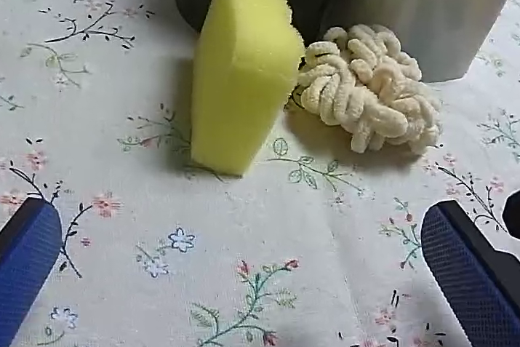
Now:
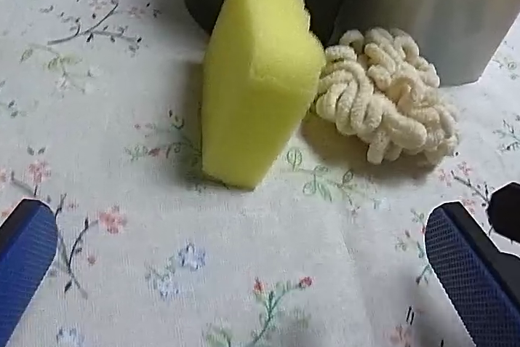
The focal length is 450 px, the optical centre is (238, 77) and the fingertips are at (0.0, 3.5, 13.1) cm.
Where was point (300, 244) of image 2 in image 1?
[286, 228]
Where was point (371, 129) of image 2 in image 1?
[353, 119]
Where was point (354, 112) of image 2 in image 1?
[337, 103]
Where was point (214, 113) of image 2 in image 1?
[203, 105]
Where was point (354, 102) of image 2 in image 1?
[337, 94]
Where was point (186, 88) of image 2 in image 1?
[177, 83]
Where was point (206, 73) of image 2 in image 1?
[195, 68]
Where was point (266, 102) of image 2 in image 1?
[250, 93]
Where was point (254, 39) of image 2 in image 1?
[238, 33]
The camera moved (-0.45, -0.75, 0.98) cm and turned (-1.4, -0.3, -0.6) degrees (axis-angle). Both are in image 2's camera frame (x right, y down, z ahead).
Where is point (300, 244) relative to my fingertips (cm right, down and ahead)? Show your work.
Match in image 1: (286, 228)
Lens distortion: small
Without the rotation = (286, 228) rotated by (1.4, 0.3, 0.6) degrees = (286, 216)
Shift in y = 216 − 244 = -28 px
Pixels from centre = 216 − 77 = 139 px
Depth = (focal length × move down − pixels from centre × move ahead) ÷ shift = (450 × (-0.75) − 139 × 0.98) ÷ (-28) = (-337.5 − 136.22) ÷ (-28) = -473.72 ÷ (-28) = 16.9 cm
Right of the camera ≈ 2.5 cm
Down from the camera ≈ 6.6 cm
Offset = (right, down, depth) − fingertips = (2.5, 6.6, 16.9) − (0.0, 3.5, 13.1) = (2.5, 3.1, 3.8) cm
Between the fingers? no
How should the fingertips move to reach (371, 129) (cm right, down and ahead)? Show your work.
Match in image 1: (353, 119)
Lens distortion: small
Without the rotation = (353, 119) rotated by (1.4, 0.3, 0.6) degrees = (355, 109)
Shift in y = 109 − 129 = -20 px
Pixels from centre = 109 − 77 = 32 px
Depth = (focal length × move down − pixels from centre × move ahead) ÷ shift = (450 × (-0.75) − 32 × 0.98) ÷ (-20) = (-337.5 − 31.36) ÷ (-20) = -368.86 ÷ (-20) = 18.4 cm
Right of the camera ≈ 5.6 cm
Down from the camera ≈ 2.2 cm
Offset = (right, down, depth) − fingertips = (5.6, 2.2, 18.4) − (0.0, 3.5, 13.1) = (5.6, -1.3, 5.3) cm
Between the fingers? no
